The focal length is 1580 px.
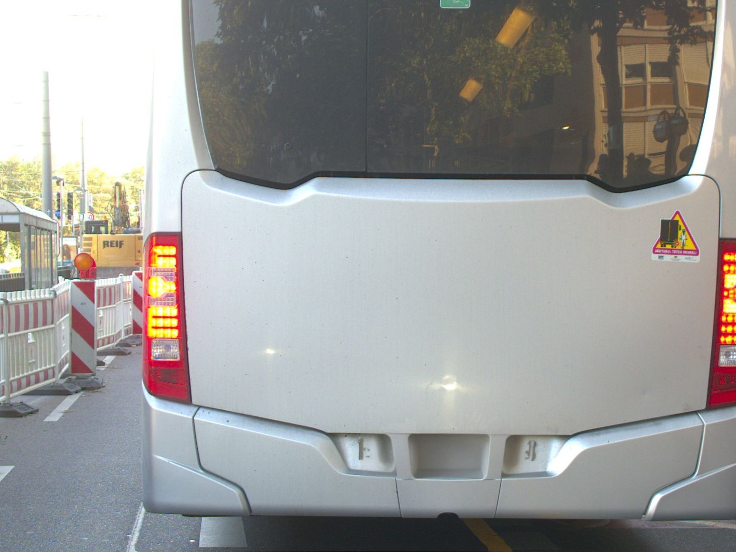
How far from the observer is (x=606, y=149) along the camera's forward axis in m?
6.28

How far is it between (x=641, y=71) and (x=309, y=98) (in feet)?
4.35

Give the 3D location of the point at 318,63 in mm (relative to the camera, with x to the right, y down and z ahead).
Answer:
(-195, -834, 6236)

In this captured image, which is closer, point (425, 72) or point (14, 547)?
point (425, 72)

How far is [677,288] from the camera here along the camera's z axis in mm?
6281

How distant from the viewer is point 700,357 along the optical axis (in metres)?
6.31

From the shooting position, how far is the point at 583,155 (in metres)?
6.30

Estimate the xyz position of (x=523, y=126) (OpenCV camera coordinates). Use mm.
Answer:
(614, -587, 6235)

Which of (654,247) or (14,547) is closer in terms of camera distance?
(654,247)

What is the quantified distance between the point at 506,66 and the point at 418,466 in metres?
1.62

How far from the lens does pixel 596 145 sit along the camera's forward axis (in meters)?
6.28

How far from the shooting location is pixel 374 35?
245 inches

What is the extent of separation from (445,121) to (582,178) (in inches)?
23.1

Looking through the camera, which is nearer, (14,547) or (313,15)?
(313,15)

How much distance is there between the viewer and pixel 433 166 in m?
6.23

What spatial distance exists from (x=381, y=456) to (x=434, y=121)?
134cm

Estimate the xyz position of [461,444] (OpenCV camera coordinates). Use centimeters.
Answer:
(37, 67, 631)

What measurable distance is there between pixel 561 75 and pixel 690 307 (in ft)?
3.44

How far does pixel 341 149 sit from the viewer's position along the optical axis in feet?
20.6

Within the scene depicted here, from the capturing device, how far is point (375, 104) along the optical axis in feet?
20.6

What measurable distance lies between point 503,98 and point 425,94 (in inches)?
12.1
